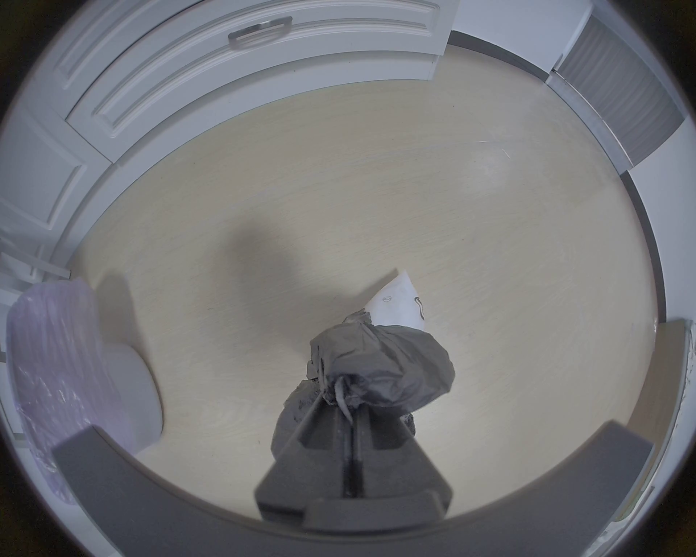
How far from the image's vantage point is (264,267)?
0.22 metres

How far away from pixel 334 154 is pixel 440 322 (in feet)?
0.93

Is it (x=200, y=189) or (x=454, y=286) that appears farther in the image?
(x=200, y=189)

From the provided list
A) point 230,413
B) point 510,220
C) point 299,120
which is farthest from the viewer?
point 299,120

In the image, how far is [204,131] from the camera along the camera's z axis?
0.931 ft

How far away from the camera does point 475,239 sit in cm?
23.1

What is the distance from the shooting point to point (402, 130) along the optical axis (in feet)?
0.90

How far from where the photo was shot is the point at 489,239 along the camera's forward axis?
0.23m

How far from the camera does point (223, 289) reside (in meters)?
0.22

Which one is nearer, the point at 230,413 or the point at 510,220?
the point at 230,413

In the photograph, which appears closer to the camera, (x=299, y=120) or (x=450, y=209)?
(x=450, y=209)

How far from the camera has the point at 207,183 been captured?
0.25 meters

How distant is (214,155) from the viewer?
10.50 inches

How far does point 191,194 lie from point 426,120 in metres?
0.45

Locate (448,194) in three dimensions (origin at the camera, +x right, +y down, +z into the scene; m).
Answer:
(0.150, -0.125, 0.245)

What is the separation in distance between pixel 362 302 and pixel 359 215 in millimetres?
112

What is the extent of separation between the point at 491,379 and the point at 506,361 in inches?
1.35

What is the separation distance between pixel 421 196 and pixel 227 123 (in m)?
0.42

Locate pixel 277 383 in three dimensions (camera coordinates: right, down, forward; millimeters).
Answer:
(-81, 121, 195)

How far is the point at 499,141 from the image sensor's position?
0.924ft

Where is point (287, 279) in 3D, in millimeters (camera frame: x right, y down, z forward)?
(-71, 0, 220)

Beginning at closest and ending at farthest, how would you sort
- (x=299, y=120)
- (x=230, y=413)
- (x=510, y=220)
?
(x=230, y=413)
(x=510, y=220)
(x=299, y=120)

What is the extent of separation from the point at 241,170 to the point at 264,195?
77 mm
